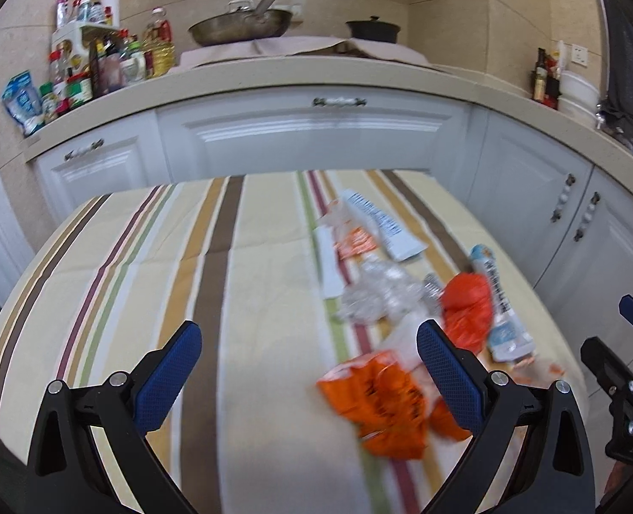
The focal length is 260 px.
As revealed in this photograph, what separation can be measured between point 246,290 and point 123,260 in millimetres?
191

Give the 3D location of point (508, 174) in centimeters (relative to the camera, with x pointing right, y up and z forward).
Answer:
(50.3, 21.0, 52.5)

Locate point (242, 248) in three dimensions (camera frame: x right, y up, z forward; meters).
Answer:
(-0.087, 0.009, 0.301)

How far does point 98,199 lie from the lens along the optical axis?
0.422 m

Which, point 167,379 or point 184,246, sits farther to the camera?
point 184,246

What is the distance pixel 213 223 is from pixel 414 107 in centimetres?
54.4

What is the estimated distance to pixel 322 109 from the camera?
0.510 m

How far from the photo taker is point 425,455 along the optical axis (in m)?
0.134

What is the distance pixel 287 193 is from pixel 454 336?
1.058 ft

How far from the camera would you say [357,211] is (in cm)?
32.4

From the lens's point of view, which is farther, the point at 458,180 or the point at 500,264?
the point at 458,180

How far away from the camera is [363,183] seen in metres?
0.437

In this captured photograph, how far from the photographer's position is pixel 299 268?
0.276 meters

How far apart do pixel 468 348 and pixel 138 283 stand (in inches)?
12.87

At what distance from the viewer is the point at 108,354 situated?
0.180 metres

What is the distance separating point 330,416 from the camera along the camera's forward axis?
0.163 m

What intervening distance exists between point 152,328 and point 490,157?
0.812 metres

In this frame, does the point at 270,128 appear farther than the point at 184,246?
Yes

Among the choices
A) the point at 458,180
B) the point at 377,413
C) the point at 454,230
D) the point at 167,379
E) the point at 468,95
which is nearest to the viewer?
the point at 167,379

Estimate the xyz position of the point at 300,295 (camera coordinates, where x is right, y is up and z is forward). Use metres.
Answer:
(-0.016, -0.037, 0.249)

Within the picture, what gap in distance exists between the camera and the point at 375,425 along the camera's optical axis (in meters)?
0.141

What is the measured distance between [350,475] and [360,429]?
0.117ft

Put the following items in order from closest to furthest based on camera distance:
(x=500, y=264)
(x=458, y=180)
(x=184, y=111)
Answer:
(x=500, y=264) < (x=184, y=111) < (x=458, y=180)
